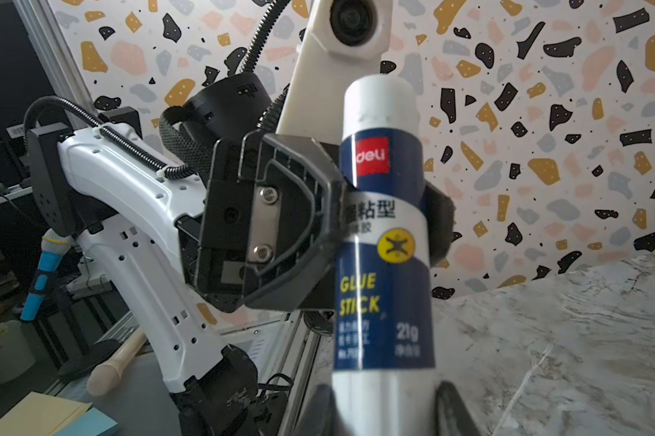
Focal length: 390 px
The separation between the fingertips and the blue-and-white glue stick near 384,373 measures 1.4 cm.
